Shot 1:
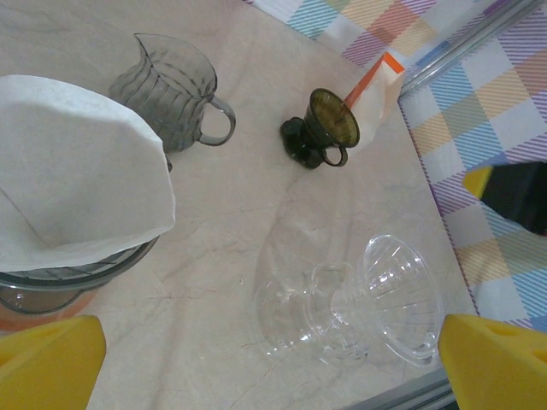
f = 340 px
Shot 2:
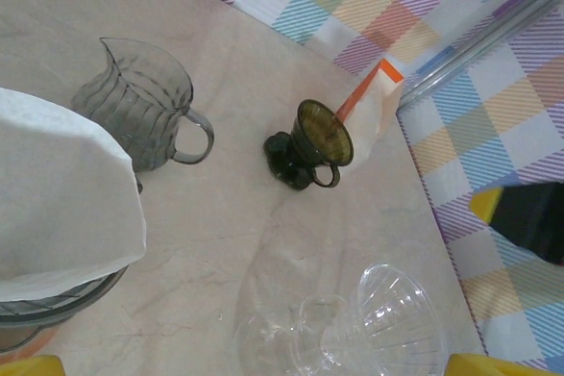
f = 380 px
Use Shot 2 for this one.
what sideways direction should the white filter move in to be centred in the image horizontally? Right.
